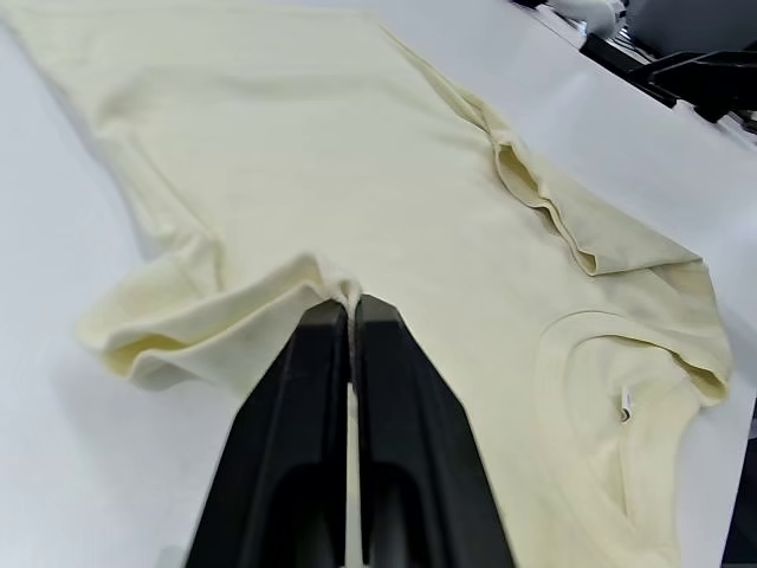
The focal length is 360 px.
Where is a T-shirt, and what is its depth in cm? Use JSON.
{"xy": [285, 117], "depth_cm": 25.9}
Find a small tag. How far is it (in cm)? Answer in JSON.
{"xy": [627, 408], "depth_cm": 19.9}
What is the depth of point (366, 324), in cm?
7.8
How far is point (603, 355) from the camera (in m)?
0.219
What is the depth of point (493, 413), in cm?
17.4
